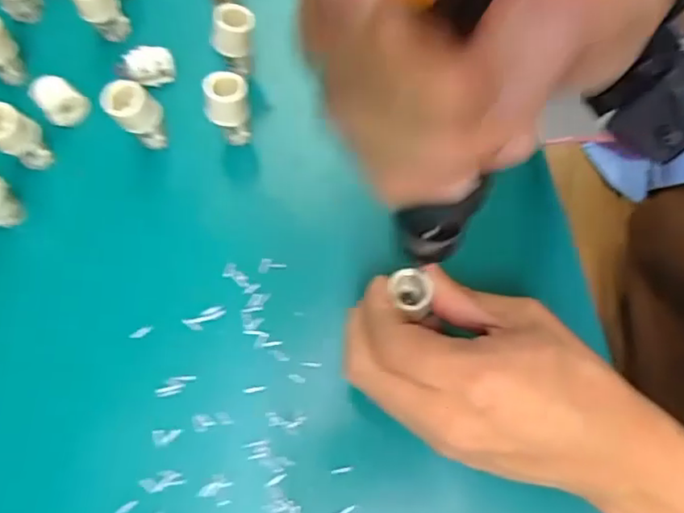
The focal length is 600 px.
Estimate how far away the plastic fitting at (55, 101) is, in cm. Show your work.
Opposite edges: (36, 78), (82, 123)
True size: about 3.4 cm
Size in pixels = sqrt((82 - 36)^2 + (123 - 78)^2) = 64 px
Depth = focal length * true size / size in pixels = 600 * 3.4 / 64 = 31.9 cm
